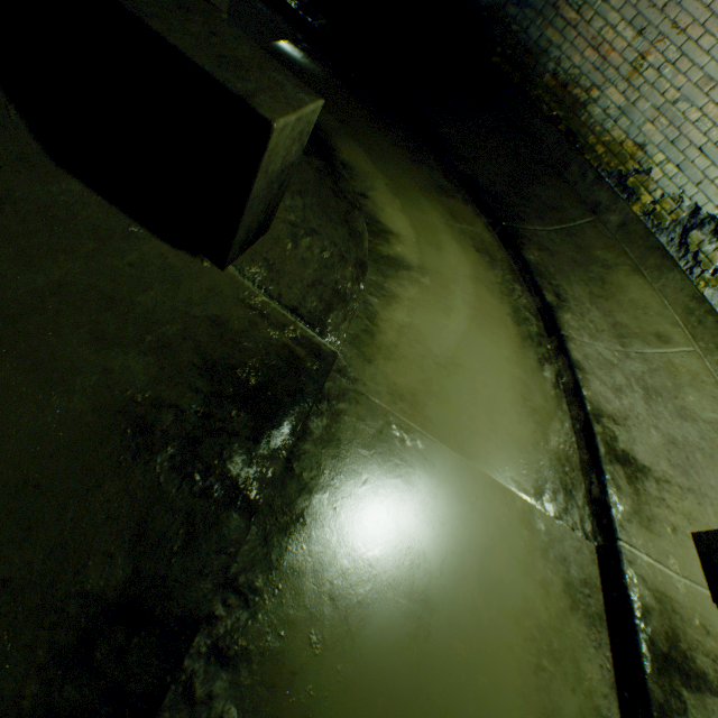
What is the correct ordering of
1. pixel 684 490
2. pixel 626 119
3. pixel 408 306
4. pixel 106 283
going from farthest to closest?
pixel 626 119, pixel 684 490, pixel 408 306, pixel 106 283

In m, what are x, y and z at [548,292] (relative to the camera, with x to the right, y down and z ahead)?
(1.56, -0.55, 2.96)

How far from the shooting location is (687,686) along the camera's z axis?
1461mm

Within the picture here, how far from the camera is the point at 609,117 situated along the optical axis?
379 centimetres

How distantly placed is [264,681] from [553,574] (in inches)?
51.2

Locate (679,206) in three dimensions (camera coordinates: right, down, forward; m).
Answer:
(3.10, -1.47, 3.48)

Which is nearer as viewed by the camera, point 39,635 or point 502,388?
point 39,635

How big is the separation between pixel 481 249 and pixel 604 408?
1535mm

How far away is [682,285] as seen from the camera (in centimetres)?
330

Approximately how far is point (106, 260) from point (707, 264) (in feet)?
14.9

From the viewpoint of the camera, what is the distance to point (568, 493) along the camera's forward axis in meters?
1.94

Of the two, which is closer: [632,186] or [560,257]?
[560,257]

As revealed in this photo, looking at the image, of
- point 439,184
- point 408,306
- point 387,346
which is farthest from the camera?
point 439,184

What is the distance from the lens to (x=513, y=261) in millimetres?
3217

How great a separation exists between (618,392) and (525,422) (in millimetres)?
1063

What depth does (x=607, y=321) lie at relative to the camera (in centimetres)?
314

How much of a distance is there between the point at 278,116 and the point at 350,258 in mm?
878

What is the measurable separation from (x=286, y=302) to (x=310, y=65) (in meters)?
2.95

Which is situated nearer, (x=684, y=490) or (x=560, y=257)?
(x=684, y=490)

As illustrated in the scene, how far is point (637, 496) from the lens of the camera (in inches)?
79.5

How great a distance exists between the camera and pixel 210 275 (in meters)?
1.24

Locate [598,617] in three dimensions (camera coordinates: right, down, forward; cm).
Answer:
(106, 115, 159)

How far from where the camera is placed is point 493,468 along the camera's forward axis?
1.73 meters
